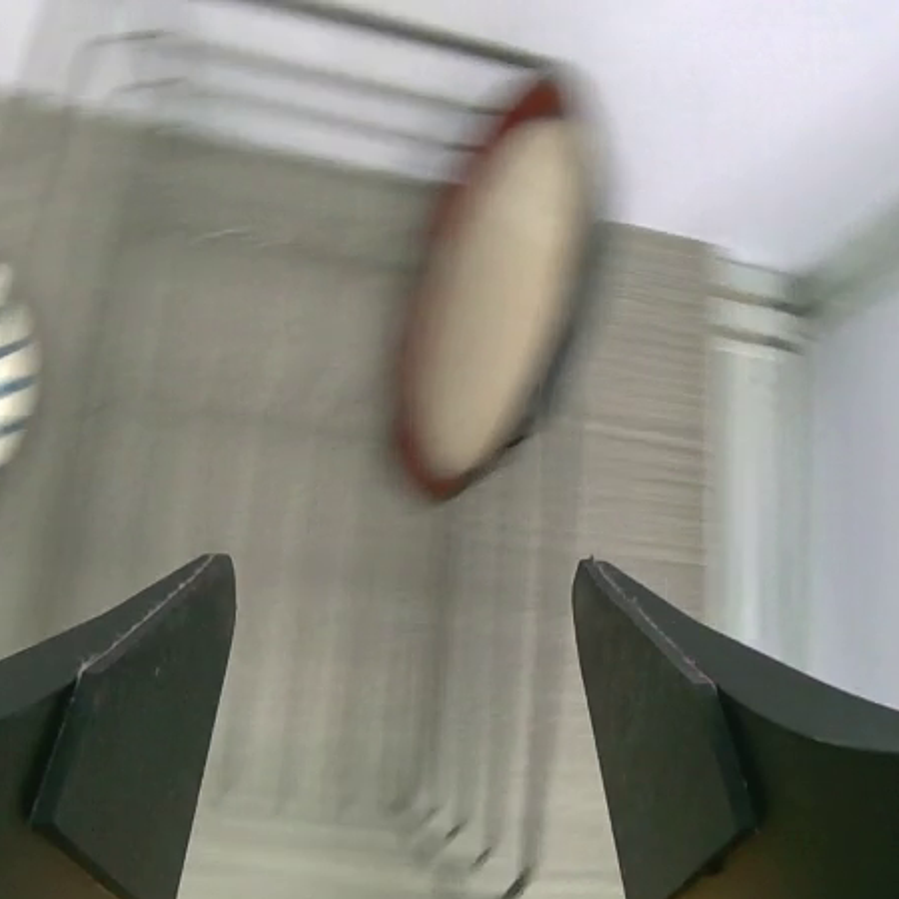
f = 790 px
Q1. To tow the dish rack @ column 244, row 218 further from the centre of the photo, which side of it should the rope be tied to, left or right?
A1. Left

Q2. Does the part of the dish rack @ column 244, row 218 lie within pixel columns 0 to width / 2?
A2. Yes

